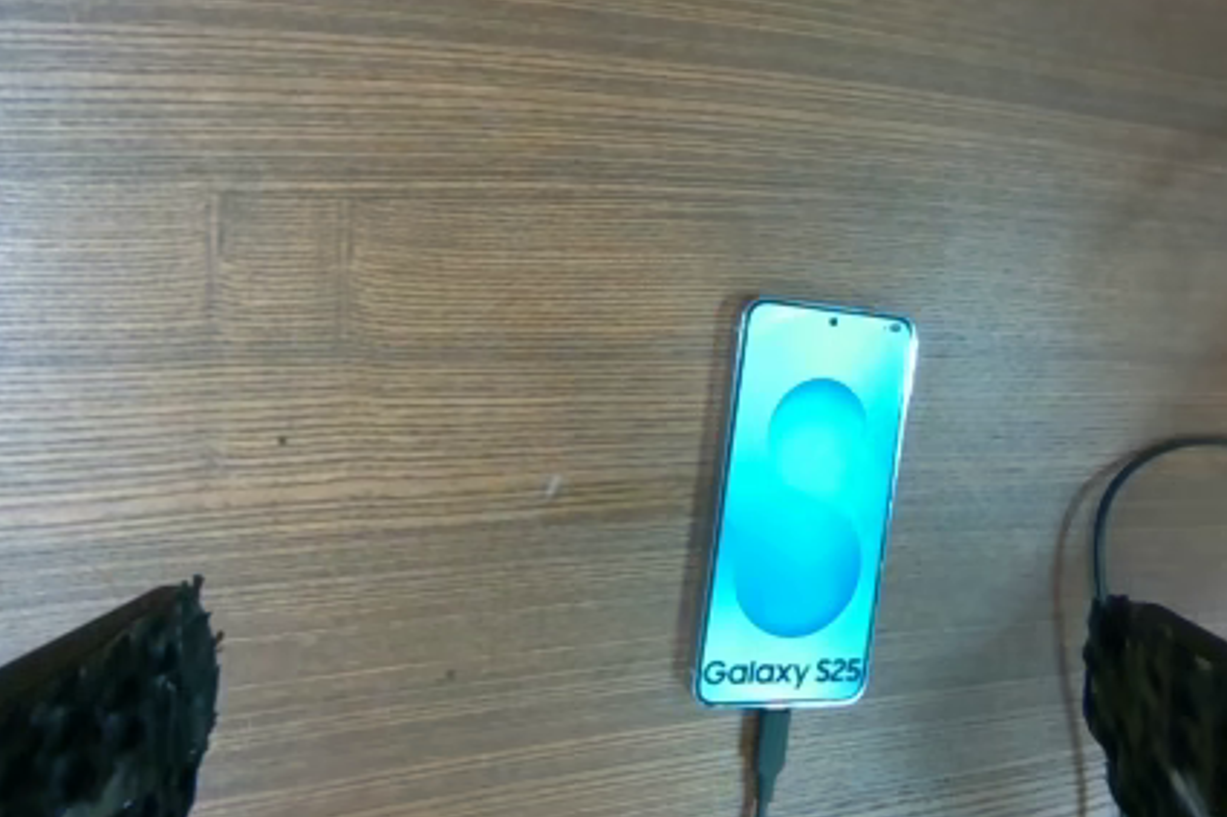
The estimate for the length of the phone is 15 cm.
